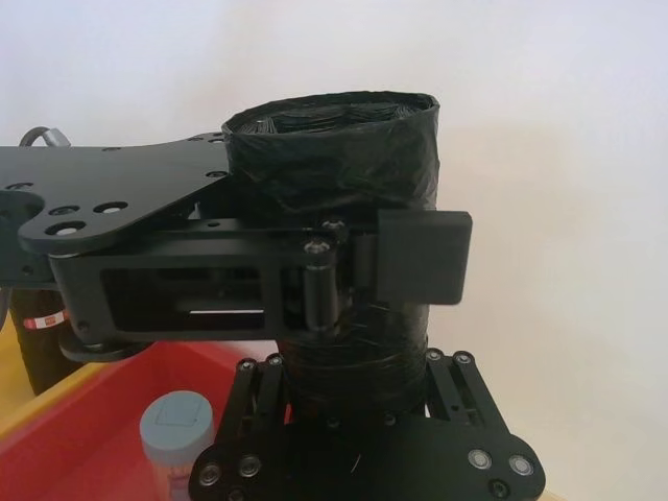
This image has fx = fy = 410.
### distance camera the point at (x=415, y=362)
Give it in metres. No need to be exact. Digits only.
0.13

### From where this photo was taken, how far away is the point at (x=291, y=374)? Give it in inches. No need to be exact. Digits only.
5

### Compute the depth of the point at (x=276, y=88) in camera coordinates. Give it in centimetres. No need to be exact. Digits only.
27

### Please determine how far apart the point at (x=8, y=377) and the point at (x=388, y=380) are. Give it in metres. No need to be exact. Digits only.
0.45

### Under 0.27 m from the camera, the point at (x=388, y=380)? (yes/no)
yes

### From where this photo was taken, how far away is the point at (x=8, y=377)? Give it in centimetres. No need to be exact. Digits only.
40

